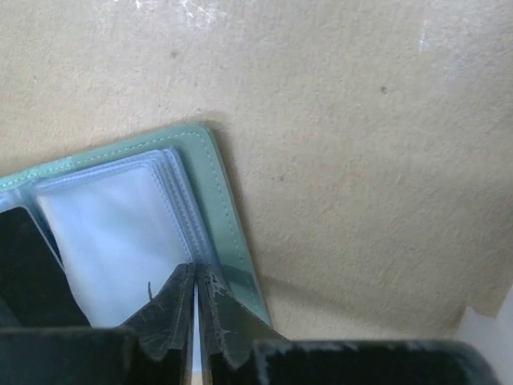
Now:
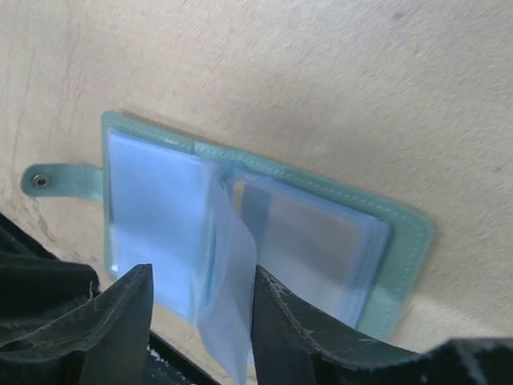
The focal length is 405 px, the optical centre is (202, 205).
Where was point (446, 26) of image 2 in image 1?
[214, 60]
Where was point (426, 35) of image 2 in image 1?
[200, 69]
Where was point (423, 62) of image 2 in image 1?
[204, 93]
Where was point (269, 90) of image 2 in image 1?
[81, 131]
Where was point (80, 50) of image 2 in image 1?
out of view
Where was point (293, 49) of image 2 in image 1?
[94, 90]
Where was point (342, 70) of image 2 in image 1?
[140, 105]
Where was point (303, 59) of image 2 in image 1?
[105, 99]
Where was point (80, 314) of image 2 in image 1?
on the gripper
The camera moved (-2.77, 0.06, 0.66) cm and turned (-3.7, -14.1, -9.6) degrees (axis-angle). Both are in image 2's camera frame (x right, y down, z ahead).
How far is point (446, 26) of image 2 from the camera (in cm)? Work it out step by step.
Match in image 1: (214, 60)
Lens distortion: small
With the camera's turn undone = (214, 60) rotated by (3.7, 14.1, 9.6) degrees = (347, 35)
Parallax in x = 347 - 446 = -99 px
Pixels from centre = 347 - 202 = 145 px
Depth = (focal length * move right - pixels from centre * move ahead) / parallax = (405 * (-2.77) - 145 * 0.66) / (-99) = (-1121.85 - 95.7) / (-99) = -1217.55 / (-99) = 12.3 cm
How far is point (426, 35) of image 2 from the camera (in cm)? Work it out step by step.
Match in image 1: (200, 69)
Lens distortion: small
With the camera's turn undone = (200, 69) rotated by (3.7, 14.1, 9.6) degrees = (329, 44)
Parallax in x = 329 - 426 = -97 px
Pixels from centre = 329 - 202 = 127 px
Depth = (focal length * move right - pixels from centre * move ahead) / parallax = (405 * (-2.77) - 127 * 0.66) / (-97) = (-1121.85 - 83.82) / (-97) = -1205.67 / (-97) = 12.4 cm
